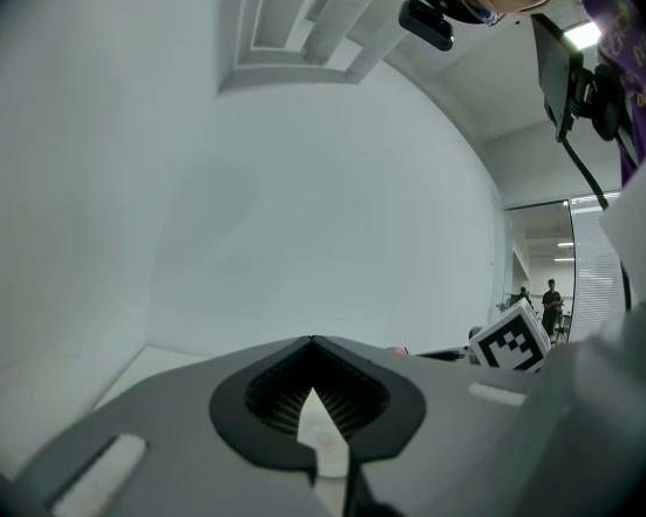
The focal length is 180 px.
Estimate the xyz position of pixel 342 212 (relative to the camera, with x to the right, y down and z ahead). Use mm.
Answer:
(69, -157, 594)

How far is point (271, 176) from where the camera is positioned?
1.614 feet

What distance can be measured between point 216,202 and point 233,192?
56 millimetres

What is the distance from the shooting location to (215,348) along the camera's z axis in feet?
1.377

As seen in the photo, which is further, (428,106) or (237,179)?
(428,106)

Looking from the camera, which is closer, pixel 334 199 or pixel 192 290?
pixel 192 290

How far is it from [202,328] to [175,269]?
0.177 metres

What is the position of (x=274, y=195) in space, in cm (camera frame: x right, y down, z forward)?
(-14.2, -18.9, 49.6)

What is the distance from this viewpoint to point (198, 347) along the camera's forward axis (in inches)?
15.74

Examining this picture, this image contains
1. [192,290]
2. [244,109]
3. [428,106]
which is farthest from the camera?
[428,106]

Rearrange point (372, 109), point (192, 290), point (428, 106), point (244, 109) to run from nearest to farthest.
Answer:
point (192, 290) < point (244, 109) < point (372, 109) < point (428, 106)

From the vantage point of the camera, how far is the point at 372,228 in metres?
0.646

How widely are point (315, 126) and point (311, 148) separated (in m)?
0.109

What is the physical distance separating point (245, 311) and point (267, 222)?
0.262 m

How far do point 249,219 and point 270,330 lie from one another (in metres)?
0.325

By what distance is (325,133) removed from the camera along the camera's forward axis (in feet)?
1.880

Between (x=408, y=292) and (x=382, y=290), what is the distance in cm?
15.9

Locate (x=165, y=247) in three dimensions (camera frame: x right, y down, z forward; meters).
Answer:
(-0.412, -0.026, 0.370)

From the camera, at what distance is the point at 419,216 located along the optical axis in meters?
0.774

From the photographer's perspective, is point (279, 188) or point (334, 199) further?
point (334, 199)

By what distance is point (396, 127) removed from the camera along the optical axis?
74.9 cm

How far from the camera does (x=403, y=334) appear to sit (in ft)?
2.363

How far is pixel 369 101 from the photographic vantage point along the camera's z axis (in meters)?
0.683
